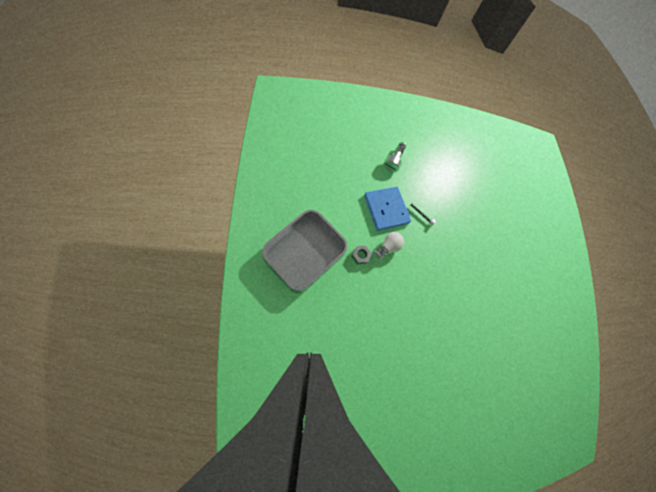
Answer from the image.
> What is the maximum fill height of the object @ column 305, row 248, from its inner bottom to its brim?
24 mm.
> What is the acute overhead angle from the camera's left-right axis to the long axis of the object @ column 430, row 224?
41°.
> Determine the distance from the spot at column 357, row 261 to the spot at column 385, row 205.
108 mm.
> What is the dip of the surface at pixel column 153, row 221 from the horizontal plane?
0°.
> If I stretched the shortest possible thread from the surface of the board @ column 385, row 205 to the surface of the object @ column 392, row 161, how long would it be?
29 mm.
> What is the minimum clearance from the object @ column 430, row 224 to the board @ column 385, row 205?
9 mm.
